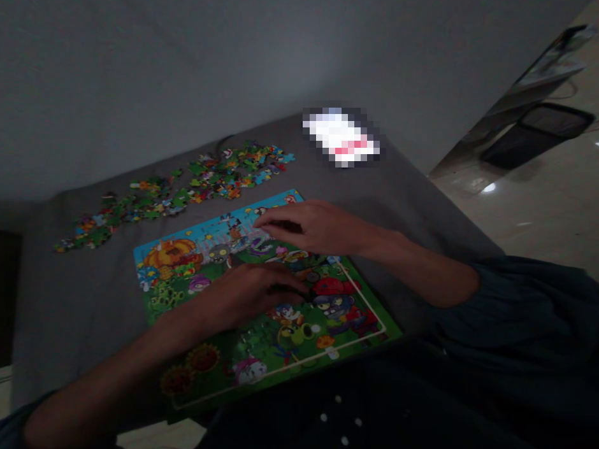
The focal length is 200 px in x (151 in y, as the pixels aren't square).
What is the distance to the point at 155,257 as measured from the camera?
0.32 metres

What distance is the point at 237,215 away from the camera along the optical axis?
33.5 cm

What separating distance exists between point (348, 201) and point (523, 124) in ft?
4.10

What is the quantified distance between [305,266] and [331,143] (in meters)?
0.28

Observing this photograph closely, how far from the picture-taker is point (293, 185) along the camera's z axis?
1.135 ft

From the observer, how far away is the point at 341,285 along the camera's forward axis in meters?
0.27

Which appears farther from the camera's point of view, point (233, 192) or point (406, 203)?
point (233, 192)

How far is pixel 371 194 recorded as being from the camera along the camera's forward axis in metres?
0.32

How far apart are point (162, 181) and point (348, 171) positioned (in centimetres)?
34.8

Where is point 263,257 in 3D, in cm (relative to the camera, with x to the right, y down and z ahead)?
(-5.3, 6.5, 30.0)

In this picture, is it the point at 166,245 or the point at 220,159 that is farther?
the point at 220,159

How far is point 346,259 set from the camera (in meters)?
0.28

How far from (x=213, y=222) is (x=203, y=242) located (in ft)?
0.15

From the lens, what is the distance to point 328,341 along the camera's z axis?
241 mm

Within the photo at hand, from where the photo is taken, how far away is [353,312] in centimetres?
25.1

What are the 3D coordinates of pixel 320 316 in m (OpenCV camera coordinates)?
(0.026, 0.154, 0.253)

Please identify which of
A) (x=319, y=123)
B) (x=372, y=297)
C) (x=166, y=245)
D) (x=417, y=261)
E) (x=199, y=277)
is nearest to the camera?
(x=417, y=261)

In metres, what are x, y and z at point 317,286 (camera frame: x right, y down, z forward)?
(0.023, 0.110, 0.270)

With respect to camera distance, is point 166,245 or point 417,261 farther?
point 166,245

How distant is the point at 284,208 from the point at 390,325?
22.1cm

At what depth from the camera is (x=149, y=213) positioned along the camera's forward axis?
1.170ft

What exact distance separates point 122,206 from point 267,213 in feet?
1.10

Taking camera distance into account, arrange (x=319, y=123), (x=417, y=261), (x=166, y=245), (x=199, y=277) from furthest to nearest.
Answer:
(x=319, y=123)
(x=166, y=245)
(x=199, y=277)
(x=417, y=261)
